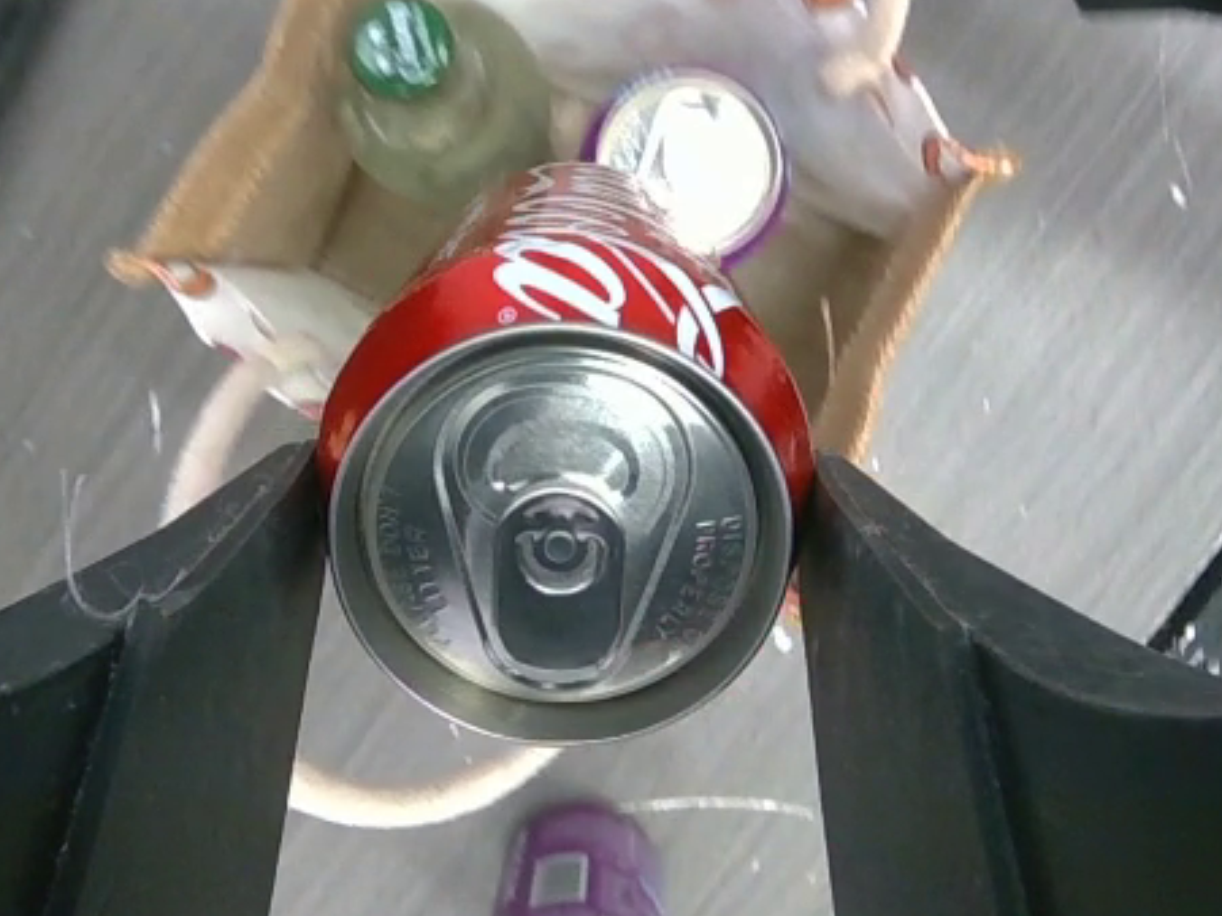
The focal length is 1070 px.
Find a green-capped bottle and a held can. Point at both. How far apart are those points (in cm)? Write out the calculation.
Green-capped bottle: at (399, 47), depth ~ 25.9 cm
Held can: at (578, 914), depth ~ 34.1 cm
Offset across the image ~ 26.0 cm
Depth offset = 34.1 - 25.9 = 8.2 cm
Distance = sqrt(offset across the image**2 + depth offset**2) = sqrt(26.0**2 + 8.2**2) = 27.3 cm
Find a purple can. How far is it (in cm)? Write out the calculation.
Location: (692, 155)
Edges: (625, 86), (771, 220)
Apparent size = sqrt((771 - 625)**2 + (220 - 86)**2) = 198 px
Real size ~ 5.9 cm
Depth = focal length * real size / apparent size = 1070 * 5.9 / 198 = 31.9 cm
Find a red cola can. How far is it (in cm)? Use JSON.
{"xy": [562, 508], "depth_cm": 12.2}
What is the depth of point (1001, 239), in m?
0.418
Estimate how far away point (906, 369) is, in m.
0.422
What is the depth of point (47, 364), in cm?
43.9
